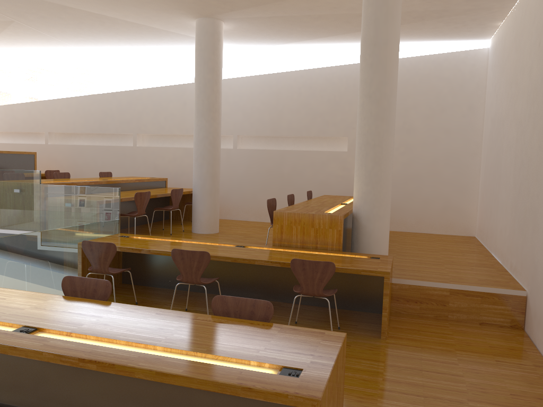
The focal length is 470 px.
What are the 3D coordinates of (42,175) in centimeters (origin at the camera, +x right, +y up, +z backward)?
(-438, 53, -901)

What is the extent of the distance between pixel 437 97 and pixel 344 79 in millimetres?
1619

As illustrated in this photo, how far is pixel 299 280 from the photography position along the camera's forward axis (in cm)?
404

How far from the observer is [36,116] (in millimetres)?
10306

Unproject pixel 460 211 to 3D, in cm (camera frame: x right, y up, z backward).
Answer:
(321, -14, -800)

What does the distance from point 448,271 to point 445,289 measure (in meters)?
0.62

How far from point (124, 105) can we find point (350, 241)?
6.10 meters

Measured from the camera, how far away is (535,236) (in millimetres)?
4283

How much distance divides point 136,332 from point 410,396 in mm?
1852

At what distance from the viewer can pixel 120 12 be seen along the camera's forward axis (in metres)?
7.21

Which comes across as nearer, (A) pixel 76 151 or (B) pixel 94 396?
(B) pixel 94 396

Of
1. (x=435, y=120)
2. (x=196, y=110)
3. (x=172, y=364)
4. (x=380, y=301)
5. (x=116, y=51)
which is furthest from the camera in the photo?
(x=116, y=51)

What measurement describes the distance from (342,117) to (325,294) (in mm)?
5072

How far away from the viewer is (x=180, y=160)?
30.9ft

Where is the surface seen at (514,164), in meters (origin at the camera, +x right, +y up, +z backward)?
(2.75, 0.44, -5.32)

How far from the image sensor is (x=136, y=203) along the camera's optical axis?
6157 millimetres

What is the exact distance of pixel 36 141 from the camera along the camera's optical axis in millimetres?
10614

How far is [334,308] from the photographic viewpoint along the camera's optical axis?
4.94 metres

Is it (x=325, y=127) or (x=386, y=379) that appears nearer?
(x=386, y=379)

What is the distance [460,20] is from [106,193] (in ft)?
17.3

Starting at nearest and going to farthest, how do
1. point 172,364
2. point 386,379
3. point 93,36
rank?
point 172,364 < point 386,379 < point 93,36

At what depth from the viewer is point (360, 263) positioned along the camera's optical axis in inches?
172

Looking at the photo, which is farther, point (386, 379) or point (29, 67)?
point (29, 67)
